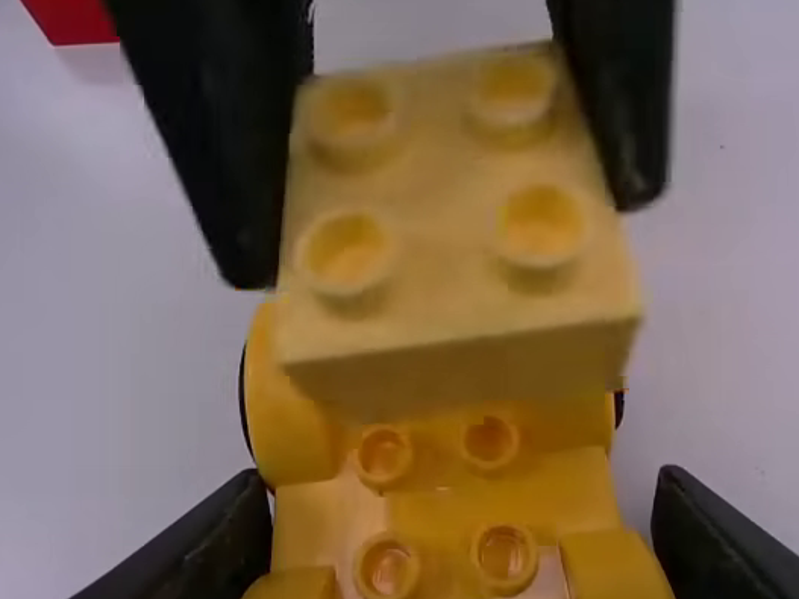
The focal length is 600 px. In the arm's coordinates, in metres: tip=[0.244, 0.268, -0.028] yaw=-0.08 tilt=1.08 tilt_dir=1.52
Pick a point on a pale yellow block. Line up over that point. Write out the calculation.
Pale yellow block: at (458, 275)
Spot straight below the gripper: (465, 504)
Offset right in the picture ≈ 0.003 m
Offset up in the picture ≈ 0.005 m
Picture right, in the arm's axes = (cos(yaw), sin(yaw)) = (cos(-0.08), sin(-0.08)) = (0.997, -0.080)
Picture up, in the arm's axes = (-sin(yaw), cos(yaw)) = (0.080, 0.997)
Move = offset right * picture right + offset up * picture up = 0.003 * (0.997, -0.080) + 0.005 * (0.080, 0.997) = (0.003, 0.005) m
New position = tip + move = (0.244, 0.268) + (0.003, 0.005) = (0.247, 0.273) m
Length of the move = sqrt(0.003^2 + 0.005^2) = 0.006 m
Lined up before the move (within 0.02 m)? 0.006 < 0.02, so yes
